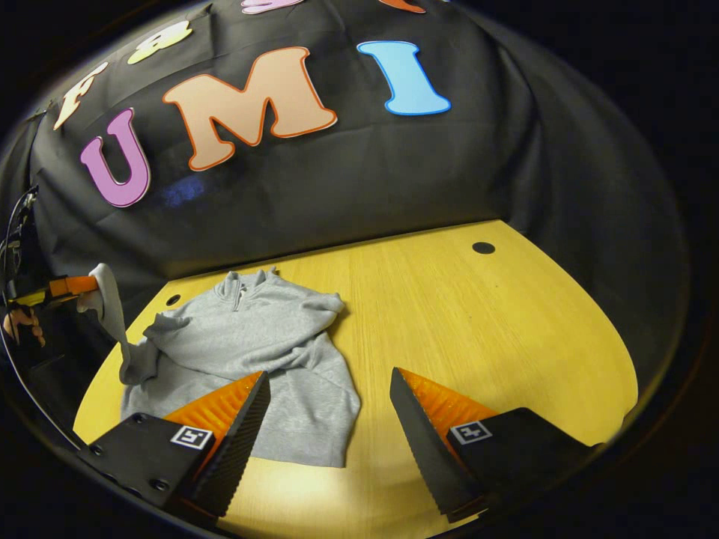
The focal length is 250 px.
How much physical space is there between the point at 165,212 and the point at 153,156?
188mm

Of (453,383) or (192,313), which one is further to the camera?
(192,313)

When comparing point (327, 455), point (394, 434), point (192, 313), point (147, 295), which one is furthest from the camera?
point (147, 295)

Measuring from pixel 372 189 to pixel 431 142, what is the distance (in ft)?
0.63

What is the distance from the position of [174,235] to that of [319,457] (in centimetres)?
68.2

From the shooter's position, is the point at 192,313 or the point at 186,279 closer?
the point at 192,313

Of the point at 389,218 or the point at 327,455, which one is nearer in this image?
the point at 327,455

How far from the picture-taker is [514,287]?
0.36 metres

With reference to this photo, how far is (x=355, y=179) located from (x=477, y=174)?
0.993ft

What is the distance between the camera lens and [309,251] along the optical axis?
2.038 ft

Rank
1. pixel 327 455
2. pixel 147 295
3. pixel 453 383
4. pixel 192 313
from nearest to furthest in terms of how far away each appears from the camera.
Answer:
pixel 327 455 → pixel 453 383 → pixel 192 313 → pixel 147 295

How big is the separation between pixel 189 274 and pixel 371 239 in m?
0.59

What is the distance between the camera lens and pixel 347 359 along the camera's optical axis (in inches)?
12.32

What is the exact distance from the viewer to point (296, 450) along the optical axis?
187 mm

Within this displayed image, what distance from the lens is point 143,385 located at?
26.0 cm

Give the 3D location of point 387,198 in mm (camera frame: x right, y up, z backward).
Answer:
(68, 184, -532)

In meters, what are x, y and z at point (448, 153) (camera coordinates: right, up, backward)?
(0.213, 0.300, -0.472)

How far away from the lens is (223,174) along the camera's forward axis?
45.8 centimetres

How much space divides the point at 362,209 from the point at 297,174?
17.5cm

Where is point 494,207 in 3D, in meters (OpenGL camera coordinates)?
(0.366, 0.186, -0.553)

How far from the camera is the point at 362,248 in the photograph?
0.59 meters

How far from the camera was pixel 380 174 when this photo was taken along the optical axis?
499 mm

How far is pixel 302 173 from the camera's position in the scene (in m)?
0.49
